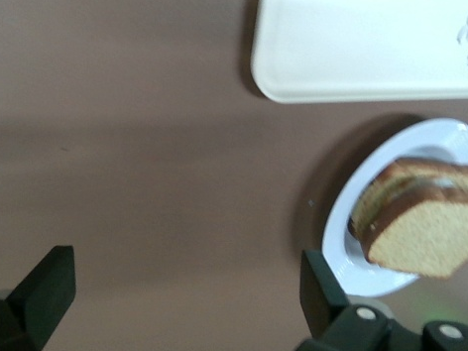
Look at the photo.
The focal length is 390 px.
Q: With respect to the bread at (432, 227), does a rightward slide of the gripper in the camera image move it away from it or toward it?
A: toward it
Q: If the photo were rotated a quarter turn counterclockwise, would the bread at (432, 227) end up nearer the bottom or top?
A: top
